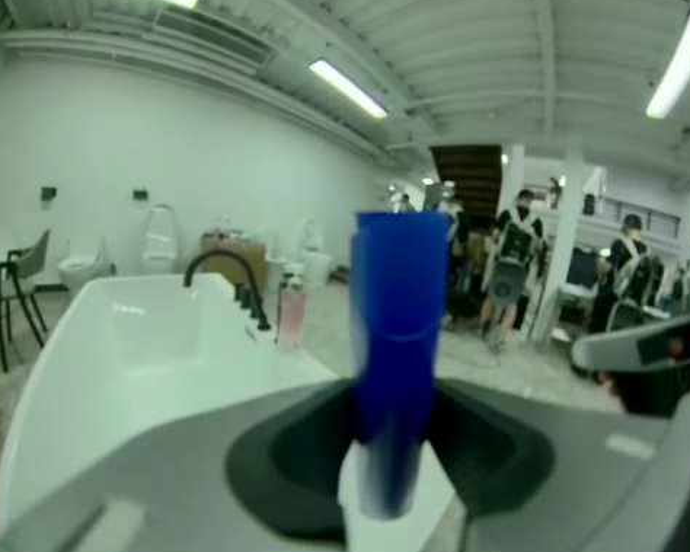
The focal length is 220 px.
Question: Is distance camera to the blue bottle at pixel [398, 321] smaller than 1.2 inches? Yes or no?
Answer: No.

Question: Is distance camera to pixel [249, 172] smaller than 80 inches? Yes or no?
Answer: No.

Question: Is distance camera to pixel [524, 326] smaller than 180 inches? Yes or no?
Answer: Yes.

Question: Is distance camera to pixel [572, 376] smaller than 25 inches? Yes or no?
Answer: No.

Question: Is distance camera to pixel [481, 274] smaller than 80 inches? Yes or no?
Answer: No.

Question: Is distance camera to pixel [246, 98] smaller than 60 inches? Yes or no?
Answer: No.

